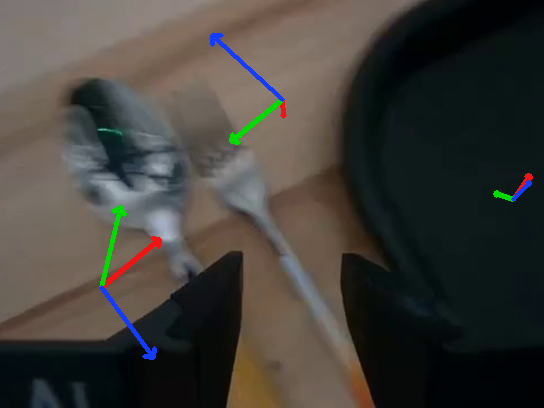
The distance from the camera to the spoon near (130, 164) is 0.136 m.
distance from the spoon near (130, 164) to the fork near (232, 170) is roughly 0.042 m
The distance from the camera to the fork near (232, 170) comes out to 0.158 m.
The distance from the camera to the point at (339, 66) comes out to 0.173 m.
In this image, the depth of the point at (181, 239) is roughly 0.154 m.
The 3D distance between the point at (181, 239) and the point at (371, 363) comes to 0.095 m.
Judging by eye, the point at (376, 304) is 0.080 m from the camera.
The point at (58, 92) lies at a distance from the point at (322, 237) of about 0.132 m.
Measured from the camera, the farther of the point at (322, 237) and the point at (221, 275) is the point at (322, 237).
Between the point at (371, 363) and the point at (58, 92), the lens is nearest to the point at (371, 363).
